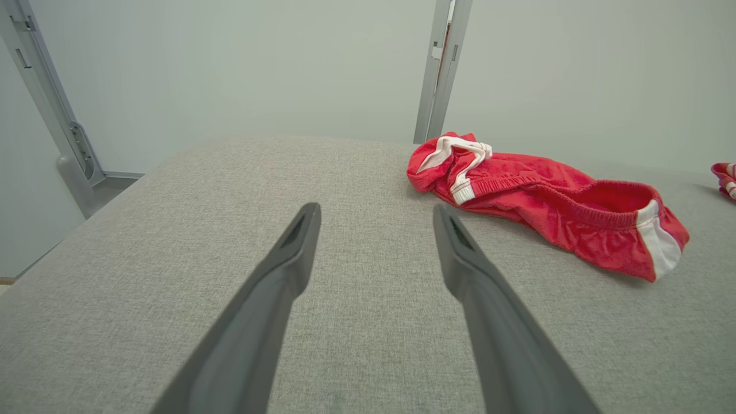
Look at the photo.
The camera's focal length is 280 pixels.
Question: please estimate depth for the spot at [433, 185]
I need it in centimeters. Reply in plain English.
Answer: The spot at [433, 185] appears at a camera distance of 31.9 centimeters.

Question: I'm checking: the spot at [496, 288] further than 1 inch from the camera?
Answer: Yes.

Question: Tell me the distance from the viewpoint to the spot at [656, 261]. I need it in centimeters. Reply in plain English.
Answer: In camera coordinates, the spot at [656, 261] has a depth of 22.0 centimeters.

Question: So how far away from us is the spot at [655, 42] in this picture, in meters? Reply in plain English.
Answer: The spot at [655, 42] lies at roughly 0.630 meters from the camera.

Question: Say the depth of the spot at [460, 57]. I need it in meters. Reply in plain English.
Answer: The depth of the spot at [460, 57] is 0.674 meters.

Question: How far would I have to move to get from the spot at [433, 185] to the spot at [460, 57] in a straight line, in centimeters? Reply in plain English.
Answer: Going straight from the spot at [433, 185] to the spot at [460, 57] covers 50.4 centimeters.

